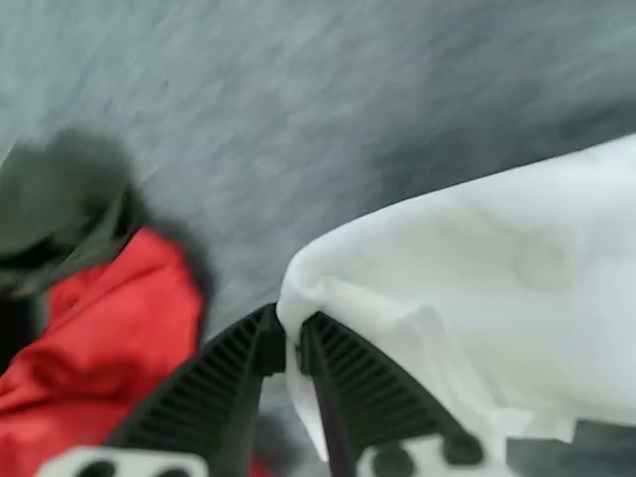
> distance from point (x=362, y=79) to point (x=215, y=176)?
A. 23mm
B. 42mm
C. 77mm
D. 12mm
C
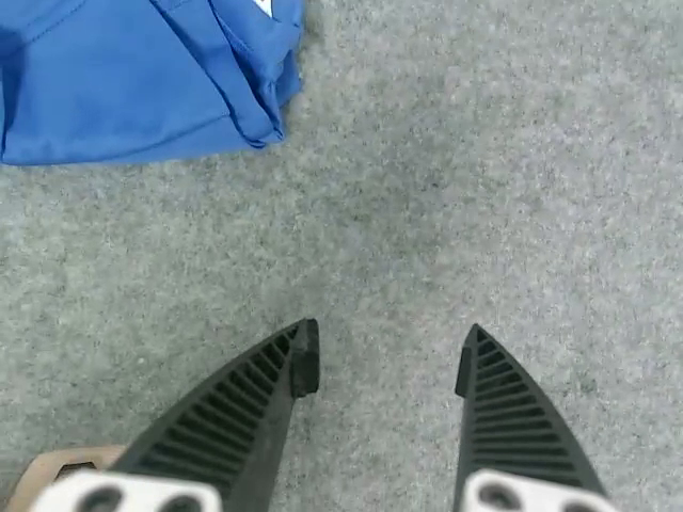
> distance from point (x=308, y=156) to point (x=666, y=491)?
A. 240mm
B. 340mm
B
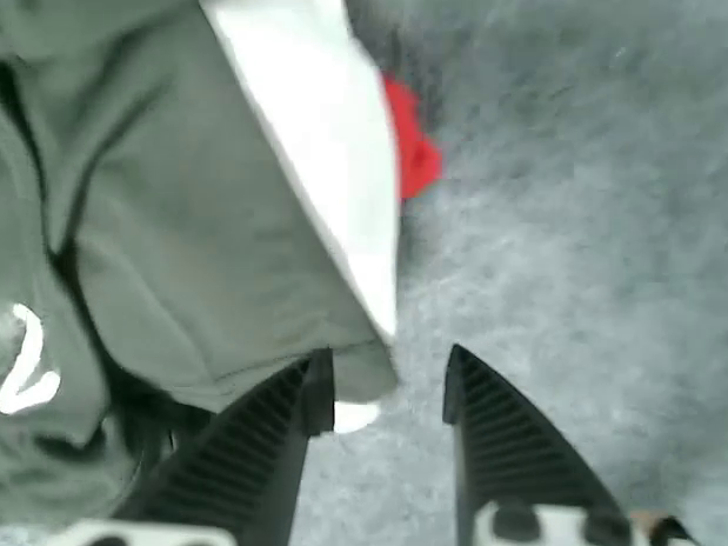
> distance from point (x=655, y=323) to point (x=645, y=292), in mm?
16mm
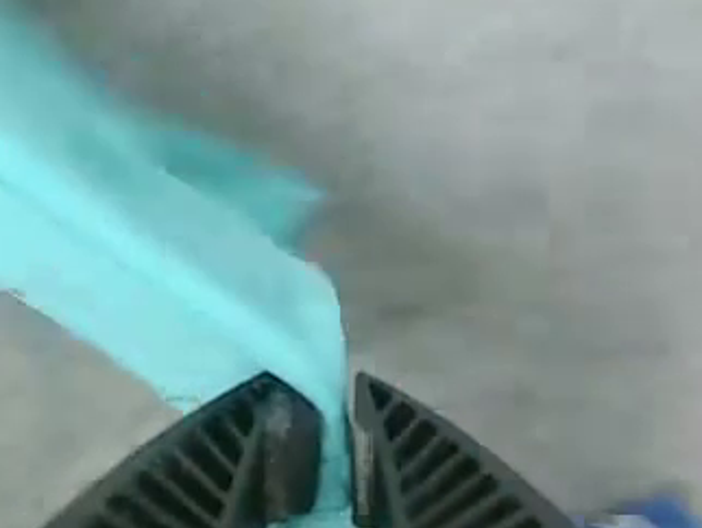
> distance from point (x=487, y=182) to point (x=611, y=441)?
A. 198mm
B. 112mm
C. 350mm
B
